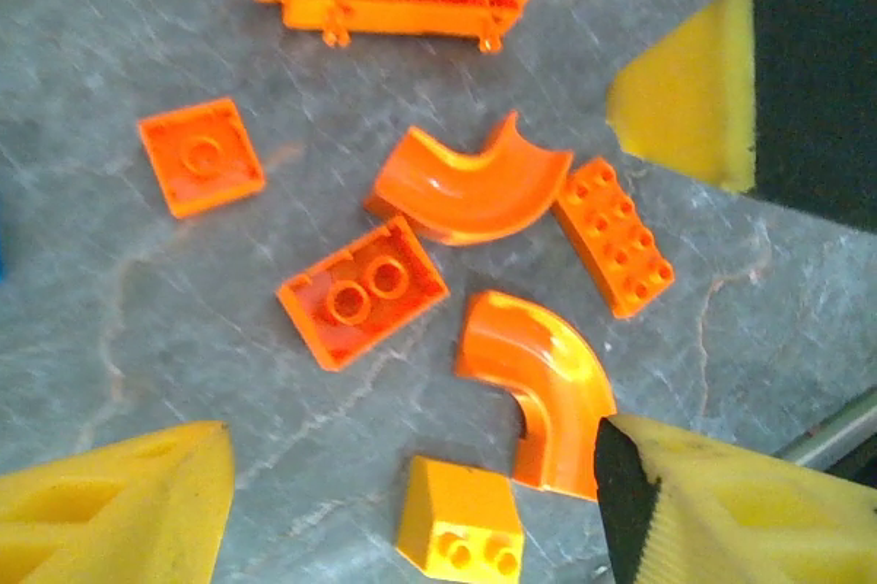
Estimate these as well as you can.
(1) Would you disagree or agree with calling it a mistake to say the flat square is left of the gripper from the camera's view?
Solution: disagree
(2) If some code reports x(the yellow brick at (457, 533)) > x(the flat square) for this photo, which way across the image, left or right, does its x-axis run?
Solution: right
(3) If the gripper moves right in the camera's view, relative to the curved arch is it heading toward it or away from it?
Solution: toward it
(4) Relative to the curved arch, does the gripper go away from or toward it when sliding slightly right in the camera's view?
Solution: toward
